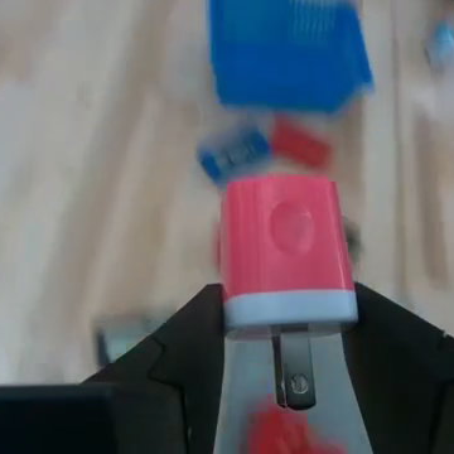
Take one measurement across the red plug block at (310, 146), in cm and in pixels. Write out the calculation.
True size ~ 6.1 cm
Endpoints: (272, 132), (331, 155)
Size in the image = sqrt((331 - 272)**2 + (155 - 132)**2) = 63 px
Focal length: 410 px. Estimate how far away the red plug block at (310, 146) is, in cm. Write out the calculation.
Distance = focal length * true size / size in the image = 410 * 6.1 / 63 = 39.7 cm
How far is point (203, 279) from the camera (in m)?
0.337
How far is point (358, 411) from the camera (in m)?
0.319
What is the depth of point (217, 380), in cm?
8.8
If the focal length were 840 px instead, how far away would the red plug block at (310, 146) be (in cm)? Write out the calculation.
Distance = focal length * true size / size in the image = 840 * 6.1 / 63 = 81.3 cm
